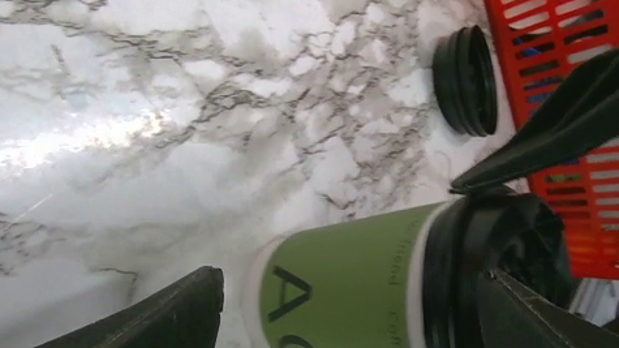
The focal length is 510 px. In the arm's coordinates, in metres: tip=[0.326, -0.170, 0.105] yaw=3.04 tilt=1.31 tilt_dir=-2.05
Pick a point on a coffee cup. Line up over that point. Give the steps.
Coffee cup: pixel (342, 303)
Going straight down, the gripper lands at: (167, 296)
Gap right in the picture ~ 0.028 m
Gap up in the picture ~ -0.003 m
Picture right, in the arm's axes = (cos(yaw), sin(yaw)) = (cos(3.04), sin(3.04)) = (-0.995, 0.101)
Picture up, in the arm's axes = (-sin(yaw), cos(yaw)) = (-0.101, -0.995)
Move = gap right * picture right + gap up * picture up = 0.028 * (-0.995, 0.101) + (-0.003) * (-0.101, -0.995) = (-0.028, 0.006) m
Target = tip + move = (0.326, -0.170) + (-0.028, 0.006) = (0.298, -0.164) m
Length of the move = sqrt((-0.028)**2 + 0.006**2) = 0.029 m
Already lined up (within 0.02 m)? 0.029 >= 0.02, so no
